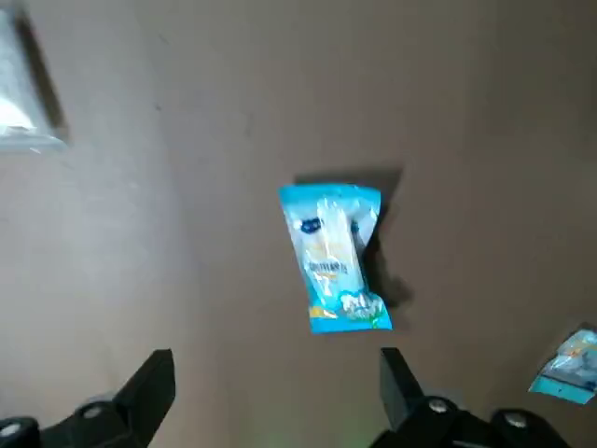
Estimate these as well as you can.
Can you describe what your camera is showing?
Two black gripper fingers reach in from the bottom over a plain brownish surface, with a blue and white packet in the middle, part of another blue packet at the right, and part of a shiny silvery item at the upper left.
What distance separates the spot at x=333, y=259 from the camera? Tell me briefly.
Around 0.356 metres.
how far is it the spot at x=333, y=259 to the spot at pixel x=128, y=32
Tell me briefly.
That's roughly 0.270 metres.
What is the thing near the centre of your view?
It's a small, shiny blue and white plastic packet.
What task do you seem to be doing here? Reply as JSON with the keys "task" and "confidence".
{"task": "picking up small packaged items from a flat surface", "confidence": "medium"}
